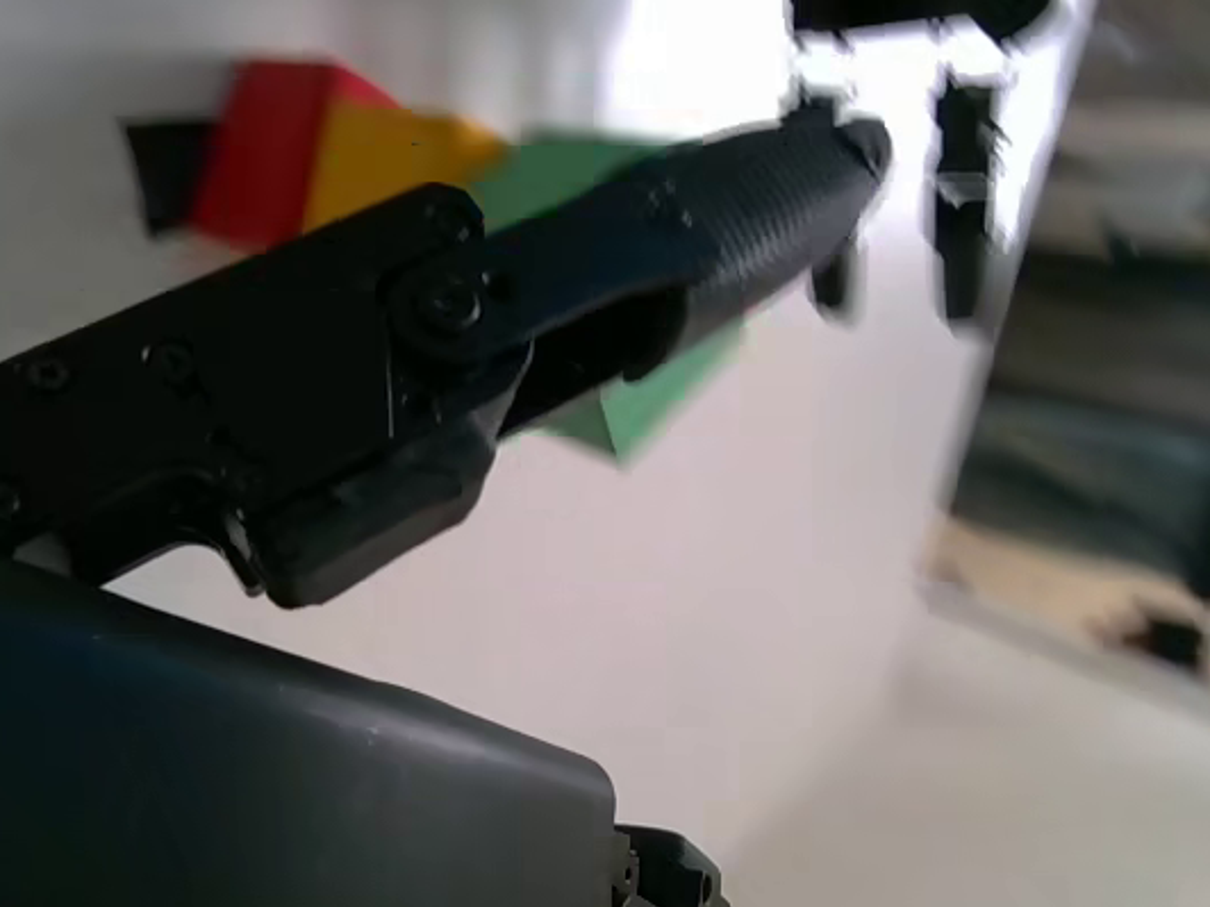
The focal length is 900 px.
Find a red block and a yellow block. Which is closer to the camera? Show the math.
Red block: at (251, 205), depth ≈ 22.5 cm
Yellow block: at (380, 153), depth ≈ 19.8 cm
Comparison: 19.8 < 22.5
Closer: yellow block
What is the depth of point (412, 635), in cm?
36.7
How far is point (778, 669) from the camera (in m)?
0.632
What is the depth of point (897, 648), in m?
0.803
